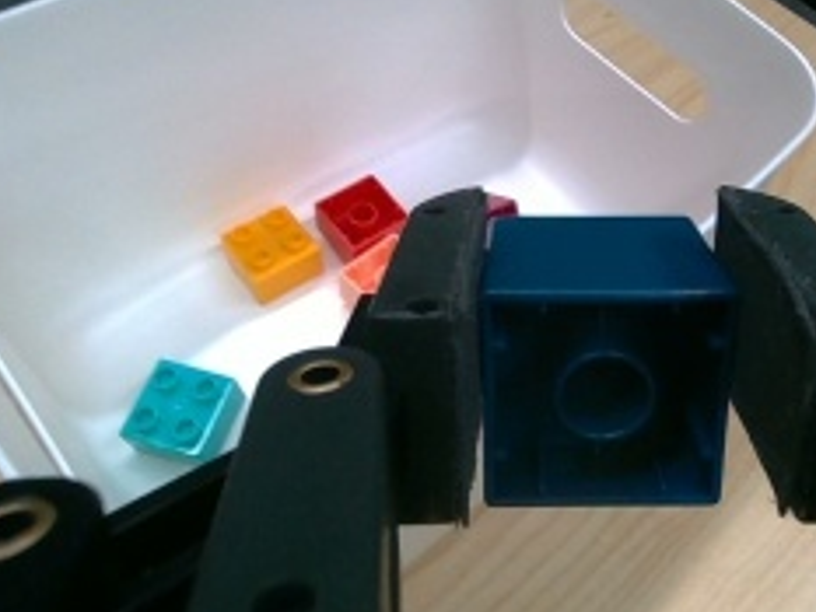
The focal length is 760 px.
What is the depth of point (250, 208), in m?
0.35
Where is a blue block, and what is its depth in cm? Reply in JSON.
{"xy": [611, 292], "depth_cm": 9.1}
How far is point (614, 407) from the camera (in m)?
0.10
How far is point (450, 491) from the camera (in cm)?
7.8
